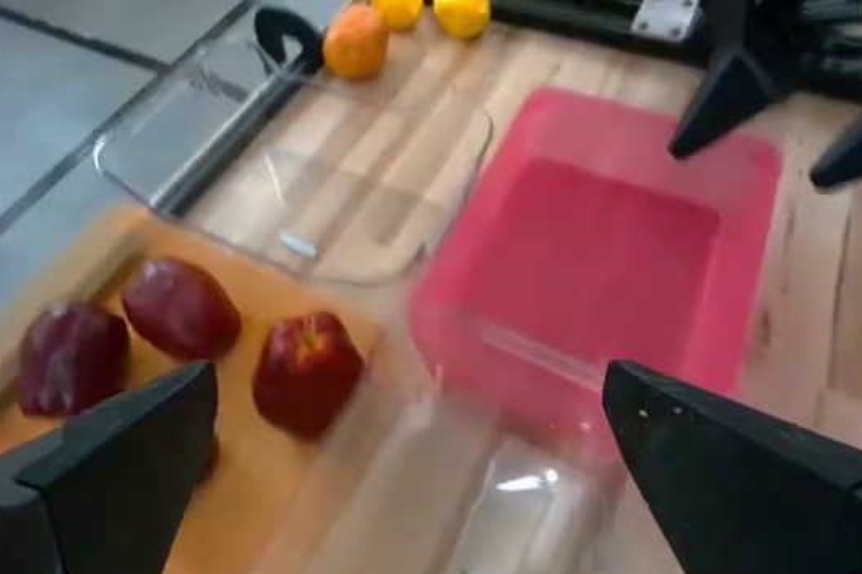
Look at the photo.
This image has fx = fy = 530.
Knock the dark red apple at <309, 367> into the dark maroon apple-like fruit at <75, 357>: which way does the dark maroon apple-like fruit at <75, 357> go on camera, right or left?
Left
In a mirror-image copy of this picture, where would the dark red apple be relative to the dark maroon apple-like fruit at <75, 357>: right or left?
Left
